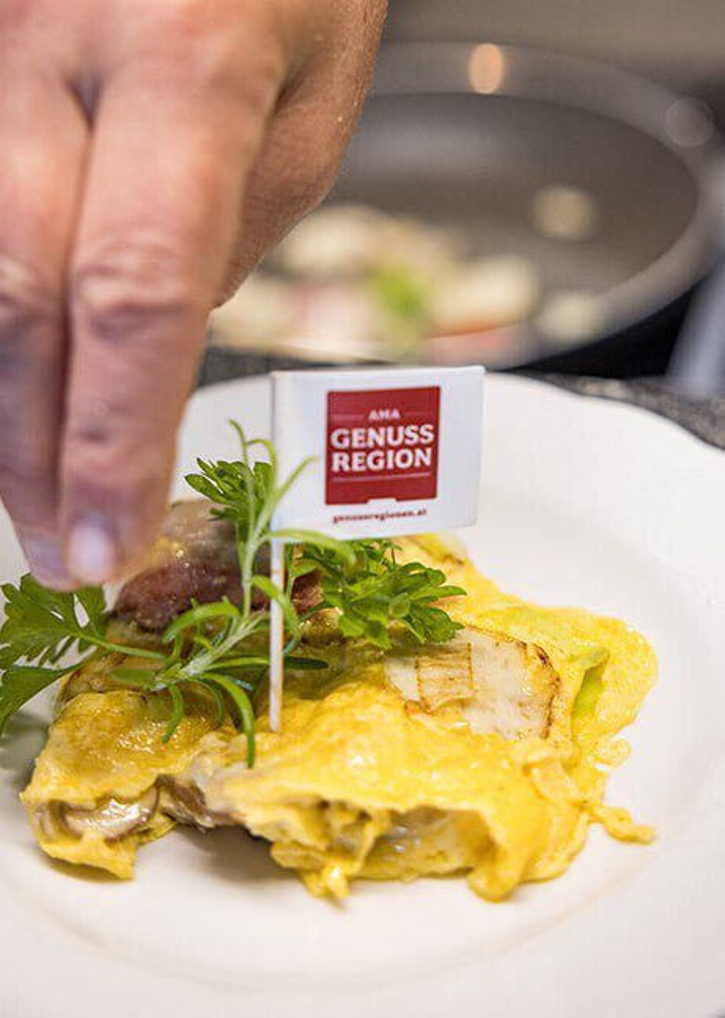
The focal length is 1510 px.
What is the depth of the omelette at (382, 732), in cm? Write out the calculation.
Opposite edges: (31, 772), (653, 832)
Actual span ~ 10.9 cm
Span in the image = sqrt((653 - 31)**2 + (832 - 772)**2) = 625 px
Distance from the camera = focal length * actual span / span in the image = 1510 * 10.9 / 625 = 26.3 cm
